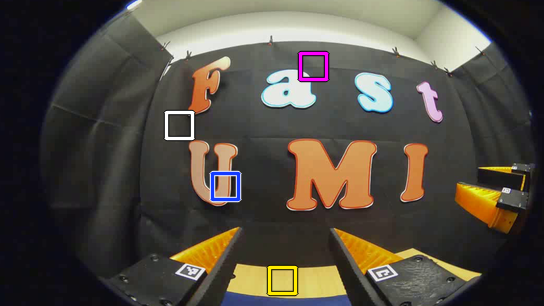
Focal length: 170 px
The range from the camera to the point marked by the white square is 31.3 inches.
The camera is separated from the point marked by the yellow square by 20.7 inches.
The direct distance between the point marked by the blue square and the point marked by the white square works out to 17.9 inches.
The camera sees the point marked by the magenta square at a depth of 29.5 inches.
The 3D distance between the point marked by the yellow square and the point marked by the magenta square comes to 46.8 inches.
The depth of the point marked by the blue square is 28.2 inches.
